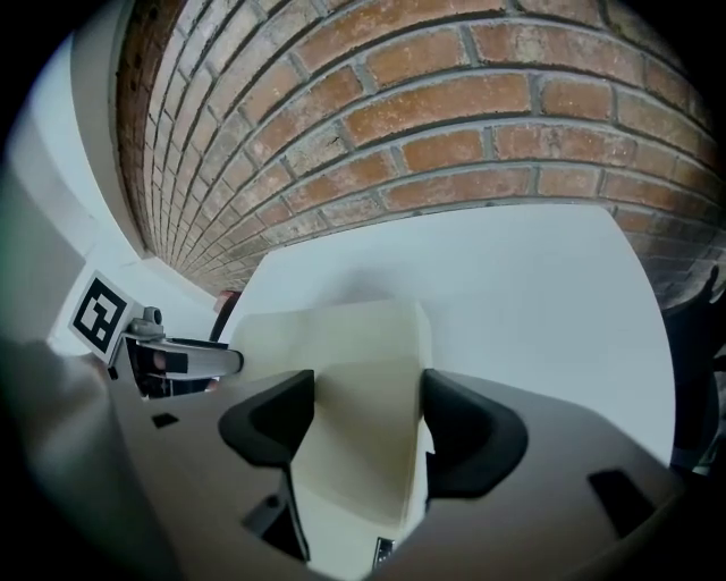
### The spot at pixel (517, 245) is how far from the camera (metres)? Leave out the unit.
0.172

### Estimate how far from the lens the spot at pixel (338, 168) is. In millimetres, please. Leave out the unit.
236

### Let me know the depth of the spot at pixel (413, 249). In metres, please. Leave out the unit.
0.248

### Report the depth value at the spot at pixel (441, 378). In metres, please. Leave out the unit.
0.073

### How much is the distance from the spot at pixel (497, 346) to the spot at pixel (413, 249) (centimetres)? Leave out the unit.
17.0

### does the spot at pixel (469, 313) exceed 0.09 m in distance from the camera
Yep

